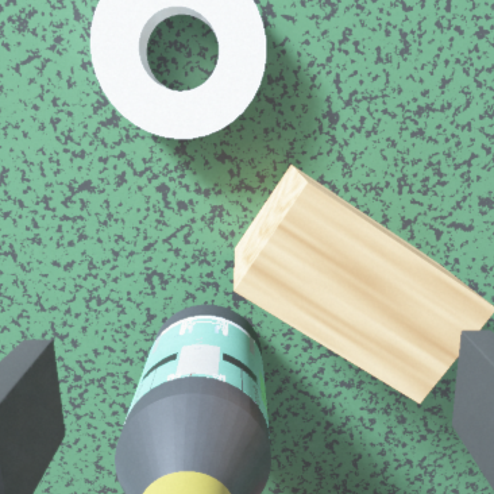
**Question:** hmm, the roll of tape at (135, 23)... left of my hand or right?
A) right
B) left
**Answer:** B

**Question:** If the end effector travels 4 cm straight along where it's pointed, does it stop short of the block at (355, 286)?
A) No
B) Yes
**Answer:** B

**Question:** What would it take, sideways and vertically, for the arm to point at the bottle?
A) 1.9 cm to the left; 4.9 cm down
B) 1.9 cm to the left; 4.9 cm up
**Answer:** A

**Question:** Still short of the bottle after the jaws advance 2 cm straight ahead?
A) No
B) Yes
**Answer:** B

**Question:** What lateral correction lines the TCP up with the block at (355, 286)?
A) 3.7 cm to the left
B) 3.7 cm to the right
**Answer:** B

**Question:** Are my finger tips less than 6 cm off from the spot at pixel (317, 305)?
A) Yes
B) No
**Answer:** B

